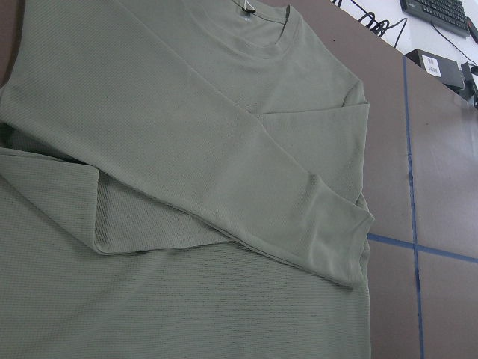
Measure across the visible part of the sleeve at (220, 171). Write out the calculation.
True span ≈ 47.9 cm
Edges: (22, 39), (358, 263)
Span in the image = sqrt((358 - 22)^2 + (263 - 39)^2) = 404 px
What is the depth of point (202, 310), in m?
0.36
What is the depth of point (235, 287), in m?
0.38
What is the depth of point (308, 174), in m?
0.48
